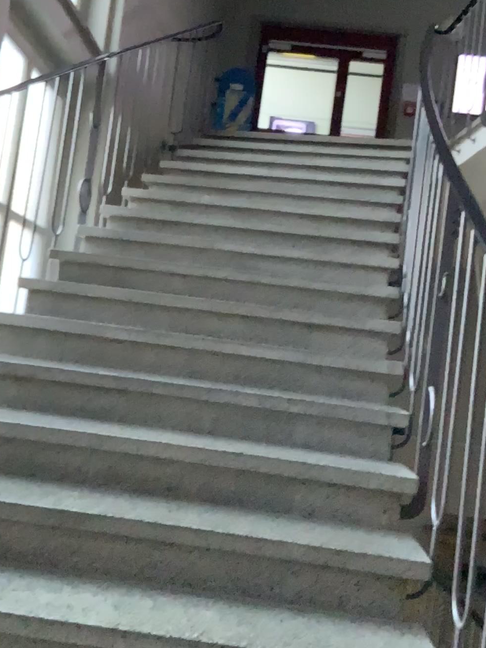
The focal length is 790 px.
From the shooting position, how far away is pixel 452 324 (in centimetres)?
209

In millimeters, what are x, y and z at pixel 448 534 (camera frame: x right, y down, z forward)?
(503, 515, 1961)

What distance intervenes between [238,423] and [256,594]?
0.70 meters

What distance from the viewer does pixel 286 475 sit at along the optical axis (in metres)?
2.33

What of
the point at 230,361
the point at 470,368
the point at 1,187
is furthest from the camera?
the point at 1,187

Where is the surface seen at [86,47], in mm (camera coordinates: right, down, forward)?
(-879, -1556, 4399)

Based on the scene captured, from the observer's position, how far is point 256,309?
336 centimetres

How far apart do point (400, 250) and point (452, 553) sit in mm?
2055

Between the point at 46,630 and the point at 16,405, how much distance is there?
40.7 inches

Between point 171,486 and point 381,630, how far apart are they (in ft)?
2.42

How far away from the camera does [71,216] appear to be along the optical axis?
3.95 m

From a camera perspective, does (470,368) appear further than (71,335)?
No

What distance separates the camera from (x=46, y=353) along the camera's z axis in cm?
297

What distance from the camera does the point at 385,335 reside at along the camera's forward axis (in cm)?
322

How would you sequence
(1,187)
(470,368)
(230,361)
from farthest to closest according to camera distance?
(1,187) > (230,361) > (470,368)

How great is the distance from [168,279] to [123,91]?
168 centimetres

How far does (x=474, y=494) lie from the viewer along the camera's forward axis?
1761mm

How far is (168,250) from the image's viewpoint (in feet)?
12.7

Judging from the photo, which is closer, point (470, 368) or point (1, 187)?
point (470, 368)

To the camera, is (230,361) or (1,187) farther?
(1,187)

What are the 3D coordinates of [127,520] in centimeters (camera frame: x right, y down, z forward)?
(-30, 50, 205)

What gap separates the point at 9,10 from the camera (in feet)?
12.2

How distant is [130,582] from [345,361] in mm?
1313
